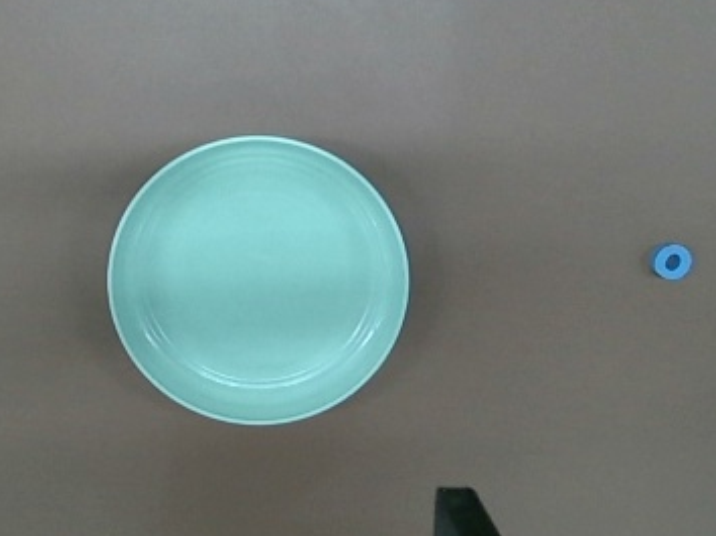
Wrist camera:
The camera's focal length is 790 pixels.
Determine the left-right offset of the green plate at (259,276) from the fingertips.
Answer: Right: 0.5 inches
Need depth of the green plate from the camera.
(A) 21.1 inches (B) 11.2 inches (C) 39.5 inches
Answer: (A) 21.1 inches
